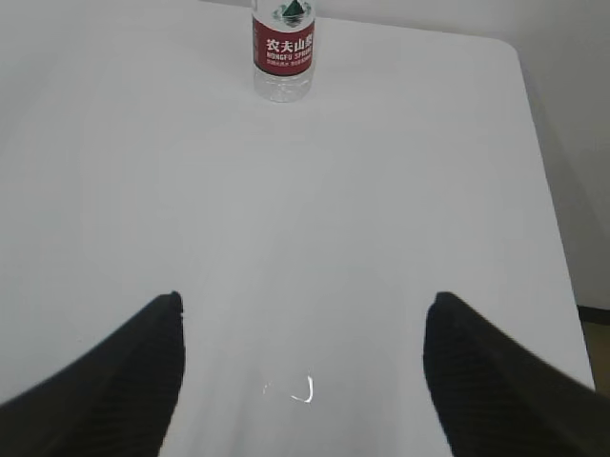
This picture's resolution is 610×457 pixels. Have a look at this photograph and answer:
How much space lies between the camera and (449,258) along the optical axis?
39.9cm

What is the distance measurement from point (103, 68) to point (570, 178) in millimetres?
704

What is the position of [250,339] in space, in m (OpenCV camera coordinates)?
(-0.042, 0.094, 0.345)

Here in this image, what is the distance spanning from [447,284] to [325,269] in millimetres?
100

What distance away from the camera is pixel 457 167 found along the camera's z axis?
0.466 meters

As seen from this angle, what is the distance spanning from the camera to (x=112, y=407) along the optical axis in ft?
0.256

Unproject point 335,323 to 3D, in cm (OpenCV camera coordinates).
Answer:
(2.2, 8.5, 35.6)

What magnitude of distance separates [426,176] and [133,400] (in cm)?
40.4

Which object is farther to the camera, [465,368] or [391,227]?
[391,227]

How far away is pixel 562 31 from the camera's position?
59.5cm

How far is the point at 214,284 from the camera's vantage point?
0.370 m

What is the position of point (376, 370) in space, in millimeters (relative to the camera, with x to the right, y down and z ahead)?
(50, 115, 337)

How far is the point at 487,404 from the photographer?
85 mm

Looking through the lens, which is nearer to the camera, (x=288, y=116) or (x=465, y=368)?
(x=465, y=368)

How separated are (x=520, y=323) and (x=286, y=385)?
7.41 inches

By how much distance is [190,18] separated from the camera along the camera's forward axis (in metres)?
0.593

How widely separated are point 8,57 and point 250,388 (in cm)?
45.7

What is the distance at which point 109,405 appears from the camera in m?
0.077

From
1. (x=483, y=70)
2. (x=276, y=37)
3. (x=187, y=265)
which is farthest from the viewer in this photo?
(x=483, y=70)

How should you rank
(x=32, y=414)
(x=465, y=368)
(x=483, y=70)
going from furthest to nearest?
(x=483, y=70)
(x=465, y=368)
(x=32, y=414)

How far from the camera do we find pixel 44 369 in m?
0.322

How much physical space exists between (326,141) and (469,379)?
0.399 meters

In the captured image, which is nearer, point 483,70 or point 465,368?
point 465,368
